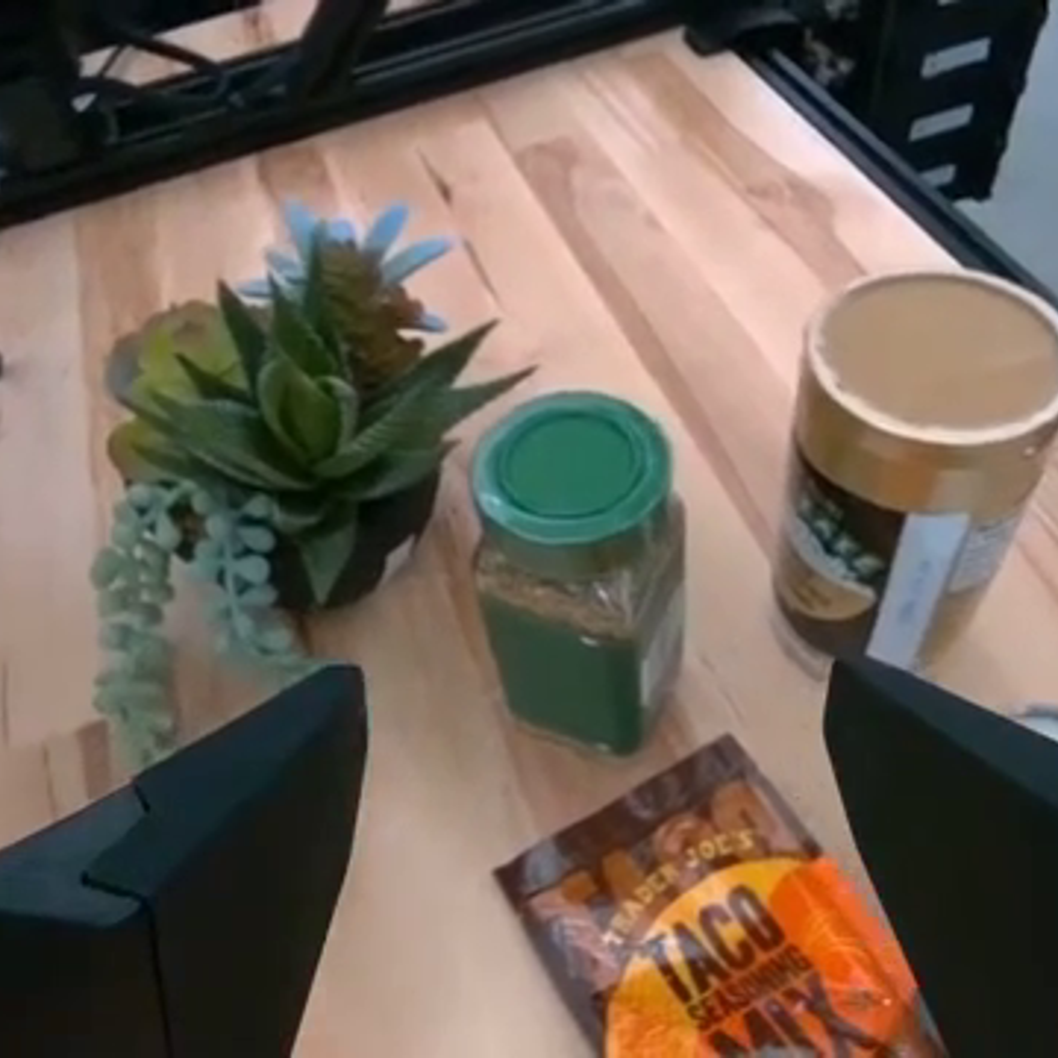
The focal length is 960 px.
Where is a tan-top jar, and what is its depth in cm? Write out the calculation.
Position in the image: (927, 454)
Edge pixels: (791, 450), (1036, 482)
Apparent size = √((1036 - 791)² + (482 - 450)²) = 247 px
Physical size ≈ 5.3 cm
Distance from the camera = focal length × physical size / apparent size = 960 × 5.3 / 247 = 20.6 cm
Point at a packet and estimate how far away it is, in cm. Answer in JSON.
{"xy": [750, 941], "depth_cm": 24.0}
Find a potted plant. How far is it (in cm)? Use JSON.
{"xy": [295, 415], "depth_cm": 24.7}
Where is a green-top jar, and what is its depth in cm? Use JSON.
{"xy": [574, 568], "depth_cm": 21.0}
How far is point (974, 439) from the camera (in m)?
0.198
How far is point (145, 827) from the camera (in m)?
0.066
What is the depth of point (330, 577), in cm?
24.0
